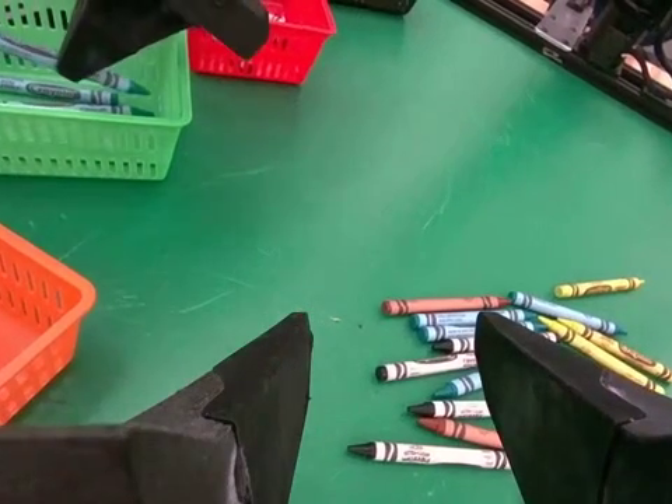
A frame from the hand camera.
1. Tell me the distance between the camera and the point at (x=501, y=181). (in cm) Round it. Don't use digits.
Thirty-eight centimetres
2. Please tell me the depth of the point at (x=272, y=437) as seen from the camera. (in cm) Round it. Don't use digits.
Seven centimetres
3. How far does the camera sit from the point at (x=168, y=220)? (in cm) Round it. Don't use digits.
Twenty-seven centimetres
